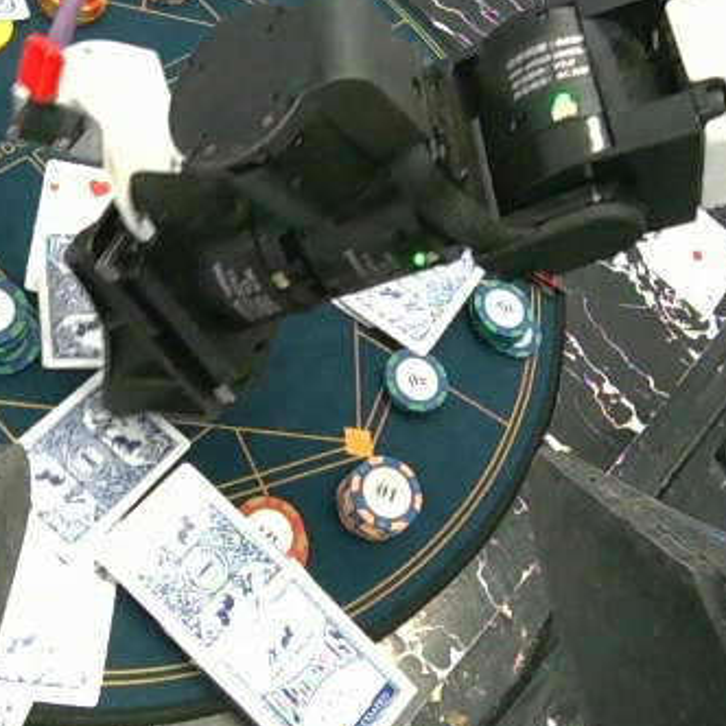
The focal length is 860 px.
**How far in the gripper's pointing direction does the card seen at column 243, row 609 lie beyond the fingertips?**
Something like 8.9 centimetres.

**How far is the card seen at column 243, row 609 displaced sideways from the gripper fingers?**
1.9 centimetres left or so.

